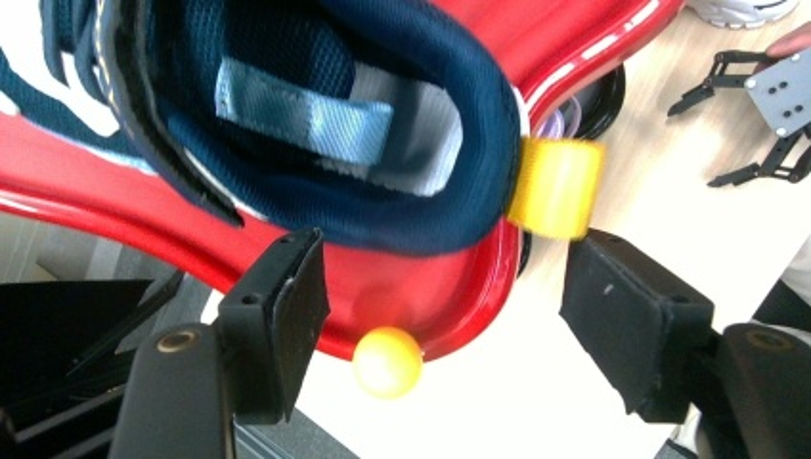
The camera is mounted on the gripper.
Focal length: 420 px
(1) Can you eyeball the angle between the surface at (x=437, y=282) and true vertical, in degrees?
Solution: 61
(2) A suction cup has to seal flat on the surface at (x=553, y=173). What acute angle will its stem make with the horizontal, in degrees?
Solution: 73
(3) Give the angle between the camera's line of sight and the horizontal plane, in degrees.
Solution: 73
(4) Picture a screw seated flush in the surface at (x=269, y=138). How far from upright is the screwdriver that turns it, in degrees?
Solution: 48
